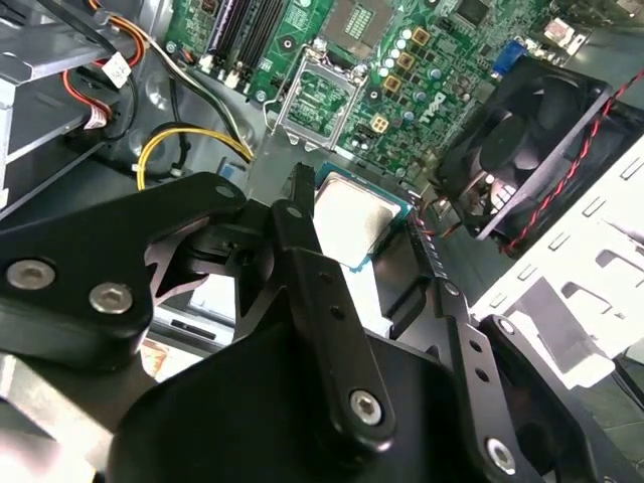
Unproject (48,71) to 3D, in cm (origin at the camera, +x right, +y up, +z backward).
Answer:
(-12.8, 7.9, -18.6)

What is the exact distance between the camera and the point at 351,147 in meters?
0.330

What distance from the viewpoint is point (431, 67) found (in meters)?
0.298

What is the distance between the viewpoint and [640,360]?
1603 millimetres

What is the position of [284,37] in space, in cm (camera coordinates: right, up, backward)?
(-2.6, 14.6, -28.7)

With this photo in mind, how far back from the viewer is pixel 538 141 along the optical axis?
210mm

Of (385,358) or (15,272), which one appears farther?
(385,358)

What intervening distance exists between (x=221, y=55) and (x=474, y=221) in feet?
0.685

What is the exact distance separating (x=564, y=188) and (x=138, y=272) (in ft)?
0.638

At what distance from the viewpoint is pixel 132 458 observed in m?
0.051

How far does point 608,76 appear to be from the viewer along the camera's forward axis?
21.8cm

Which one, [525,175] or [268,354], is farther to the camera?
[525,175]

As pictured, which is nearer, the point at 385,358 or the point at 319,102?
the point at 385,358

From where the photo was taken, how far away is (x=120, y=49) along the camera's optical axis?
25.2 cm

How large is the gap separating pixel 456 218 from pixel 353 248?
15.4cm

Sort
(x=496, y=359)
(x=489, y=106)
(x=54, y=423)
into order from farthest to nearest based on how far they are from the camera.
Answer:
1. (x=489, y=106)
2. (x=496, y=359)
3. (x=54, y=423)

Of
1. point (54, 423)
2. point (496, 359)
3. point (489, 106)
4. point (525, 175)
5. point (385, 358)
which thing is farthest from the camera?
point (489, 106)

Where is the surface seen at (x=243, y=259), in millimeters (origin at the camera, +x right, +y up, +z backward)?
(-21, -5, -110)

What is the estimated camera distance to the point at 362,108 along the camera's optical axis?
313 mm

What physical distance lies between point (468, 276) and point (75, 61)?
0.250 meters

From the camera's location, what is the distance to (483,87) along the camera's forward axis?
30.5 centimetres

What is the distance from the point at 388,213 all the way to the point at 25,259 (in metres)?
0.111

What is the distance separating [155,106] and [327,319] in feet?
1.004
